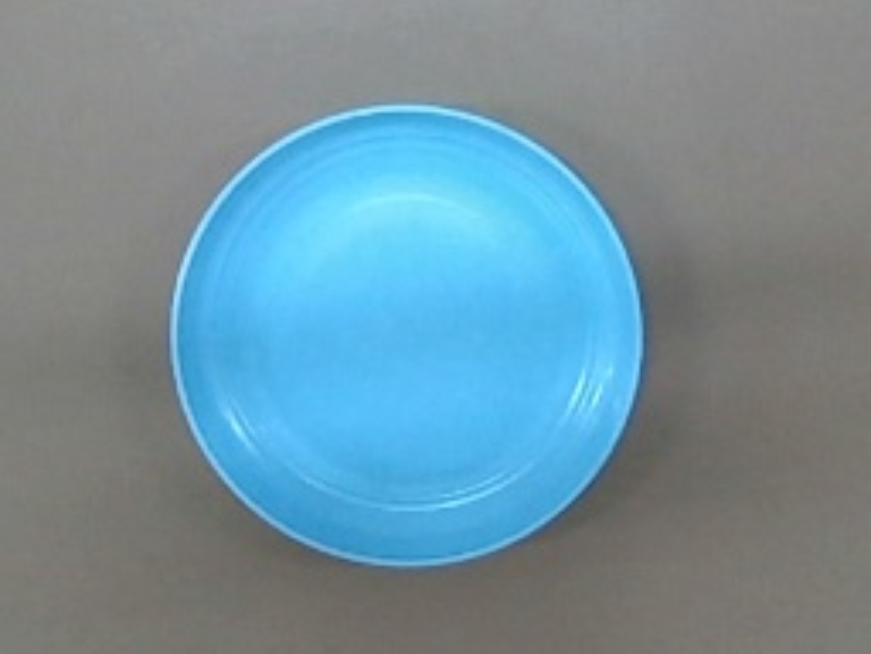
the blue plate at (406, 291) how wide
19.6 centimetres.

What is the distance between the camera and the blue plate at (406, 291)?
57.2 centimetres.

